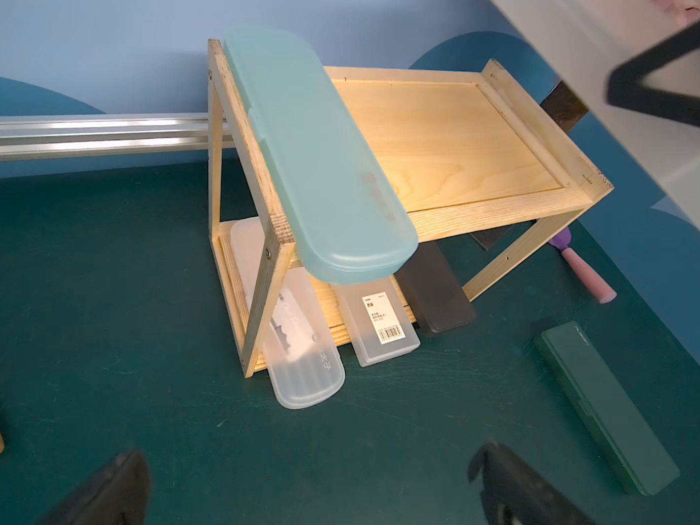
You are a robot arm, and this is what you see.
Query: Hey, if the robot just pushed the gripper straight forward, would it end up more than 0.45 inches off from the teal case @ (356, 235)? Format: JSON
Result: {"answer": true}
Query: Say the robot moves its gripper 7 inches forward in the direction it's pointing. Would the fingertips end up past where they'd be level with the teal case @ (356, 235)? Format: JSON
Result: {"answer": true}
